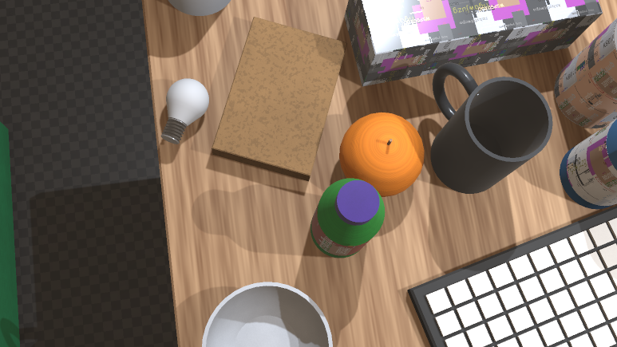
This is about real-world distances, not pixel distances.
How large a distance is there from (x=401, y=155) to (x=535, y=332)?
18.2 centimetres

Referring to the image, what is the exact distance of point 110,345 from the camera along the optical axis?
129.9 centimetres

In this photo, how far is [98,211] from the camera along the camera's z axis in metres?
1.35

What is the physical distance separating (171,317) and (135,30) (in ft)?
1.83

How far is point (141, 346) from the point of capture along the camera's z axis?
4.271ft

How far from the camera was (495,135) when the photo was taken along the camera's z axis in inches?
25.48

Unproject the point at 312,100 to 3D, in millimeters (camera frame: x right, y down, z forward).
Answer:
(3, -63, 629)

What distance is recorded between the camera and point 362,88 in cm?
65.7

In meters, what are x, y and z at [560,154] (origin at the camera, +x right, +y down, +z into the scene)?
(0.224, -0.017, 0.656)

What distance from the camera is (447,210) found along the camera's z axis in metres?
0.64

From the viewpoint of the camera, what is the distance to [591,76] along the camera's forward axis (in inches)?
23.45

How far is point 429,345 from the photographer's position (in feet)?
1.99

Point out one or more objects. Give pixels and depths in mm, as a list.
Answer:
- box (464, 15): 601 mm
- bulb (183, 107): 607 mm
- bottle (346, 218): 511 mm
- mug (494, 123): 632 mm

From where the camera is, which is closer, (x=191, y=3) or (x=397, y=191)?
(x=397, y=191)

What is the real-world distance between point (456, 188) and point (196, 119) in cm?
22.9

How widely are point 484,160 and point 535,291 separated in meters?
0.13
